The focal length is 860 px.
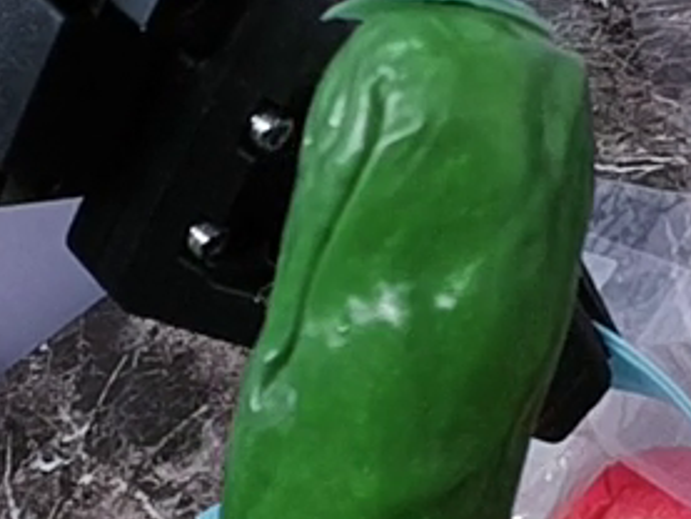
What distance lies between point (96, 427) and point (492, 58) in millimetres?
441

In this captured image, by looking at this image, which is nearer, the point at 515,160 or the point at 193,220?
the point at 515,160

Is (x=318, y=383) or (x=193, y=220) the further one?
(x=193, y=220)

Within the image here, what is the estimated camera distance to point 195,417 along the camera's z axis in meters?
0.43

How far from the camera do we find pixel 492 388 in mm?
64

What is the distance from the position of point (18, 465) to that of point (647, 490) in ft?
1.28

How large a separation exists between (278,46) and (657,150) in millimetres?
369

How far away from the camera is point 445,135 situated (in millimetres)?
61

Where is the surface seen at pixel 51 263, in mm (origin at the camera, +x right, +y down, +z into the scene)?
(-218, 4, 610)

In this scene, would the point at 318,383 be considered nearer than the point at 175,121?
Yes

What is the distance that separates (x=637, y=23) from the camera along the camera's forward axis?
566 millimetres

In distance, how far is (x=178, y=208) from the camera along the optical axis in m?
0.13

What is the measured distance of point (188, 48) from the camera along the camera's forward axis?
120mm

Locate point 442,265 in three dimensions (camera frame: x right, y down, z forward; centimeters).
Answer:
(0.7, 0.0, 6.2)

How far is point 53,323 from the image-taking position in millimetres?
617

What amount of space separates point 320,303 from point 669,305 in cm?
31.7

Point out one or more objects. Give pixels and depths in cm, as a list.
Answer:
- cucumber (417, 323): 6.3 cm

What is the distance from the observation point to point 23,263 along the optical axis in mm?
596
